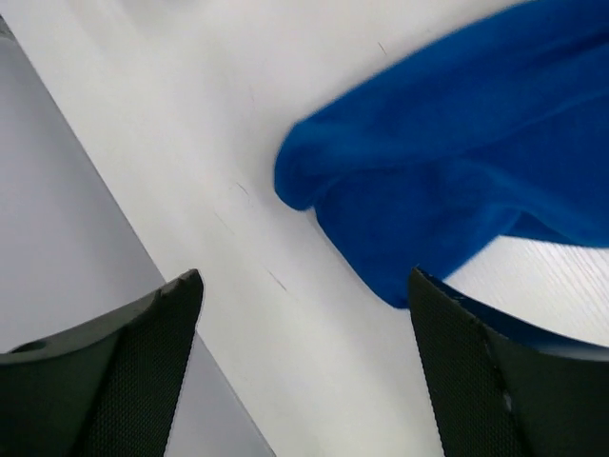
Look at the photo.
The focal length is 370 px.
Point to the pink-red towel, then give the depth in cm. no pink-red towel visible
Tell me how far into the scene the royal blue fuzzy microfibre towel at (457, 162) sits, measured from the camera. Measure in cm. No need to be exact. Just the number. 26
